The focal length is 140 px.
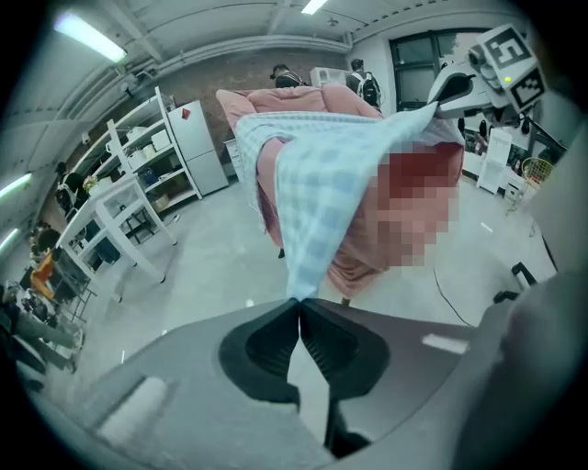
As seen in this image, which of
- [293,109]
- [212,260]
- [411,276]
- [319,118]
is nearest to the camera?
[319,118]

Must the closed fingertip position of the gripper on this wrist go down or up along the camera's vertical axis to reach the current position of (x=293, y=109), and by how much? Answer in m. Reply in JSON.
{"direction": "up", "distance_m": 0.570}

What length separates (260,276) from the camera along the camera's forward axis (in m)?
0.77

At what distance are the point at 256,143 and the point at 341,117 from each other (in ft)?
1.02

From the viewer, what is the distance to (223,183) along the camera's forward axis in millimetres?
2228

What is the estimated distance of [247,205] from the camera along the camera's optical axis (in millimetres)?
1547

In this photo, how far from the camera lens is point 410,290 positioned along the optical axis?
546mm

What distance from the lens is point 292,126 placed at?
0.29 meters

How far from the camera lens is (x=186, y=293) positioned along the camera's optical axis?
0.73 meters

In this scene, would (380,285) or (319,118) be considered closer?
(319,118)

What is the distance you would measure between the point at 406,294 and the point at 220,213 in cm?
182.3

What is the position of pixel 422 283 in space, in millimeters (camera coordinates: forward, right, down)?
(546, 647, 277)

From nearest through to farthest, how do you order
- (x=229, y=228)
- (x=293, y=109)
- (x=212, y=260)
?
(x=293, y=109) → (x=212, y=260) → (x=229, y=228)

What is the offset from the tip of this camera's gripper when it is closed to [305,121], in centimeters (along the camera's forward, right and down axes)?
(20.2, 1.4, -34.1)

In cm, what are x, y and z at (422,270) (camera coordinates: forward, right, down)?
(59.6, 69.0, 22.5)

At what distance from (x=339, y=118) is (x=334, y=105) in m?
0.31

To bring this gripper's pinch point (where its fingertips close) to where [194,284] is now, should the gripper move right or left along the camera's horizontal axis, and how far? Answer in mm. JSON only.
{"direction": "left", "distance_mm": 710}

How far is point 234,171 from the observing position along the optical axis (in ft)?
8.74

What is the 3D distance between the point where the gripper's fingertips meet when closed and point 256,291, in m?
0.69

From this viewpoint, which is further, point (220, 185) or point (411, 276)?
point (220, 185)

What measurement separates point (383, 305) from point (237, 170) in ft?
8.79

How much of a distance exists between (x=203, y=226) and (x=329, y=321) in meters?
1.67

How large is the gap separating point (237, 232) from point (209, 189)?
5.336 ft

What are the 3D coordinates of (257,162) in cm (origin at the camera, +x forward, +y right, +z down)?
(25.0, -7.7, -13.3)

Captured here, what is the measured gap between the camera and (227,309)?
63.4 centimetres

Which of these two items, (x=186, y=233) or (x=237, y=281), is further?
(x=186, y=233)

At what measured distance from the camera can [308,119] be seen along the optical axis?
336 mm
